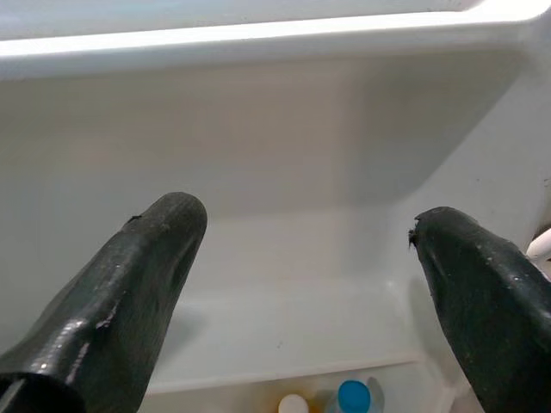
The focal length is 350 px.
1. Estimate how far from the lens the blue cap at pixel column 353, row 397 is.
(a) 20.2 inches
(b) 7.2 inches
(c) 12.0 inches
(d) 4.3 inches
c
2. Estimate how far from the lens the point at column 69, row 39 is.
(a) 7.7 inches
(b) 4.1 inches
(c) 2.1 inches
b
3. Estimate how far from the lens the point at column 114, row 248 is.
(a) 2.6 inches
(b) 5.4 inches
a
4. Estimate how far from the lens the point at column 238, row 330 is.
(a) 3.9 inches
(b) 9.0 inches
(c) 2.6 inches
(d) 5.9 inches
b
5. Estimate how far from the lens the point at column 480, row 21 is.
(a) 4.1 inches
(b) 7.7 inches
a
6. Estimate how far from the lens the point at column 295, row 266 is.
(a) 4.1 inches
(b) 9.1 inches
b
7. So which is further, the point at column 232, row 46 or the point at column 328, row 224?
(a) the point at column 328, row 224
(b) the point at column 232, row 46
a
